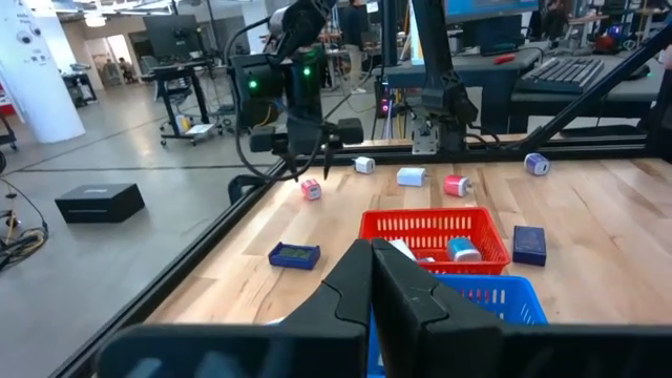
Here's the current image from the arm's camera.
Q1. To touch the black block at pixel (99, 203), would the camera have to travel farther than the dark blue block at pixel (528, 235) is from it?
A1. Yes.

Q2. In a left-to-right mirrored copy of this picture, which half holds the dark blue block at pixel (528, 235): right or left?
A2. Left.

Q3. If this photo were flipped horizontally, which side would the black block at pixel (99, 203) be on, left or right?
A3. Right.

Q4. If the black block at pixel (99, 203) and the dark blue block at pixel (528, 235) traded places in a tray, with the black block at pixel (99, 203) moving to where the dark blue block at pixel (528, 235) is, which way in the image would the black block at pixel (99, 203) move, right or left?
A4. Right.

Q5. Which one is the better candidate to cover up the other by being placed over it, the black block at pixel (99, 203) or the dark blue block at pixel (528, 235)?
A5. The black block.

